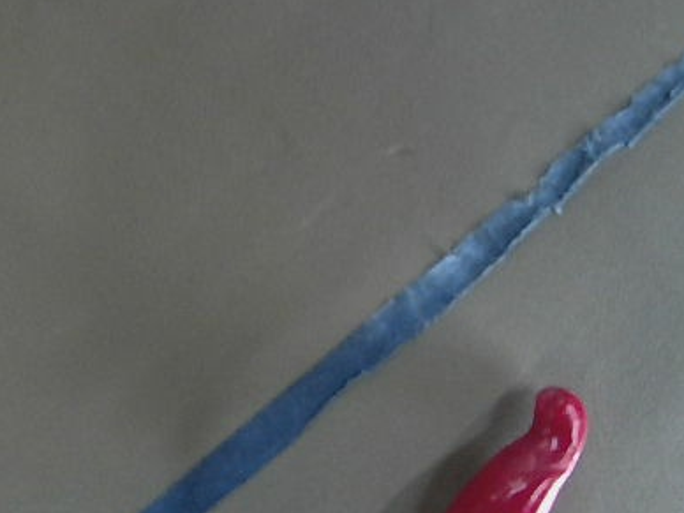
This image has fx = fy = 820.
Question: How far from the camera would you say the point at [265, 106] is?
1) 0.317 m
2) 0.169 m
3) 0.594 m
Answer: 2)

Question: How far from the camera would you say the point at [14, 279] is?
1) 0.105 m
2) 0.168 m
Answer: 2)

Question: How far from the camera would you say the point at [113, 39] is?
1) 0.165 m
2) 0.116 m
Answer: 1)

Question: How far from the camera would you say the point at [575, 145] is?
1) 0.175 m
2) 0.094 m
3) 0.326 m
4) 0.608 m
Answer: 1)

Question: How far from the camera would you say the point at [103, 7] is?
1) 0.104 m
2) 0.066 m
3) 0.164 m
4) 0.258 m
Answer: 3)

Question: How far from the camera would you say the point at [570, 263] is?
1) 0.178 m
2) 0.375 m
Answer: 1)

